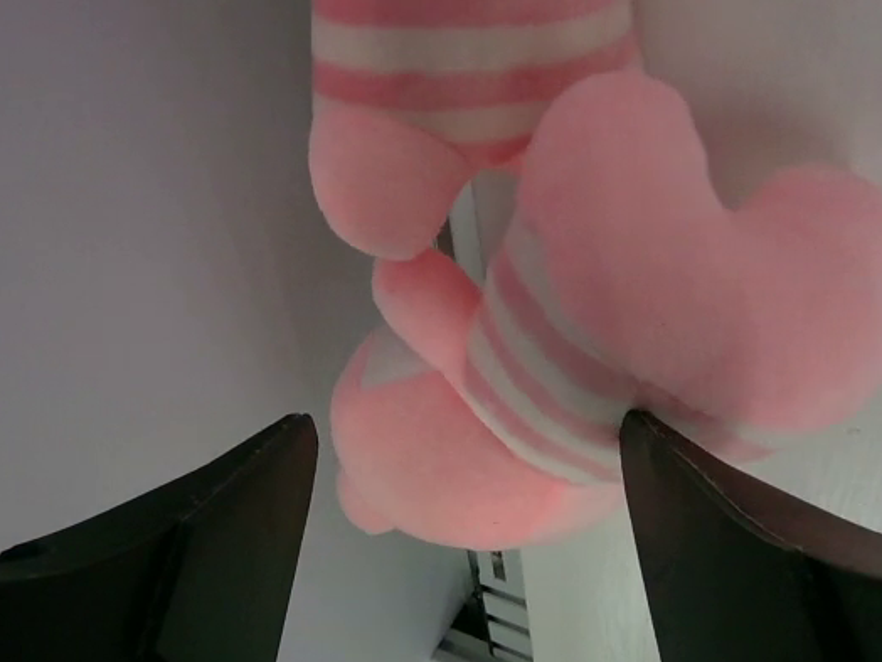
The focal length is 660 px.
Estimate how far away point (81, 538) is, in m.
0.079
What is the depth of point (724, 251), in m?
0.130
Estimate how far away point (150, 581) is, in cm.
7.4
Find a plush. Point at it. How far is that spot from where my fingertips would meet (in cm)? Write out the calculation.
Where the fingertips would meet: at (465, 429), depth ≈ 14.9 cm
Plush: at (743, 322), depth ≈ 13.0 cm
Ahead = object depth − fingertip depth = 13.0 − 14.9 = -1.9 cm
Right of the fingertips ≈ 5.5 cm
Down from the fingertips ≈ -2.4 cm
Straight-line distance = √(ahead² + right² + down²) = √((-1.9)² + 5.5² + (-2.4)²) = 6.3 cm
